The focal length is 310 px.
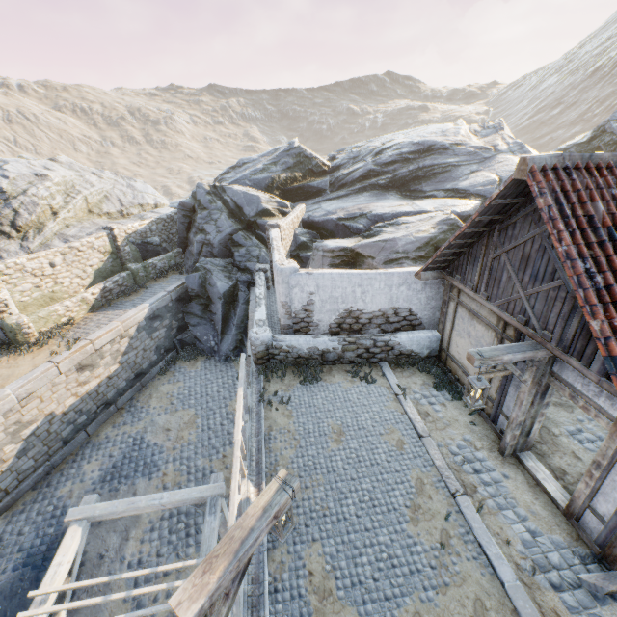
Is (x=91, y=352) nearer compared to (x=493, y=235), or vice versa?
(x=493, y=235)

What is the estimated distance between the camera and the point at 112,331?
42.1ft

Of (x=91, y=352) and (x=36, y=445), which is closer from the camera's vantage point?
(x=36, y=445)

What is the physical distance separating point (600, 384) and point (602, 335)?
4.00 ft

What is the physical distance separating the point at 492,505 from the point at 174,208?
976 inches

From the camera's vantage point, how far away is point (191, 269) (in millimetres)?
17328

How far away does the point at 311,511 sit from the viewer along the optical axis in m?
6.10

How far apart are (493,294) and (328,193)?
17.3 meters

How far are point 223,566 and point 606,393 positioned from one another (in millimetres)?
5867

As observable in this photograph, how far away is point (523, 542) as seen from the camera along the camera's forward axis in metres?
5.45

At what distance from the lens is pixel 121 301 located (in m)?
15.4

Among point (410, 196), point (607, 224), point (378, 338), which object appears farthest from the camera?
point (410, 196)

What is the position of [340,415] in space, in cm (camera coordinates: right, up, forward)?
(86, -284, 822)

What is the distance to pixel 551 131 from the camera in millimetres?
71750

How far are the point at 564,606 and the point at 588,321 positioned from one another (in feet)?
14.5

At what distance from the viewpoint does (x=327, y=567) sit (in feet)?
17.3

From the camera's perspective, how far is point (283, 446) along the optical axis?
293 inches

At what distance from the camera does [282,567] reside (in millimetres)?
5312

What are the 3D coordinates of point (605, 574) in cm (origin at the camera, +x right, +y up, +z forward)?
(474, -424, 492)

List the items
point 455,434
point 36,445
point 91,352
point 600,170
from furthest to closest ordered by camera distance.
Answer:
1. point 91,352
2. point 36,445
3. point 455,434
4. point 600,170

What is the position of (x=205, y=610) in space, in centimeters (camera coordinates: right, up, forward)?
(-90, -264, 269)

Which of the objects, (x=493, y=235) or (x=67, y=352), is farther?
(x=67, y=352)

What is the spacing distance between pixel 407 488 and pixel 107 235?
17360mm
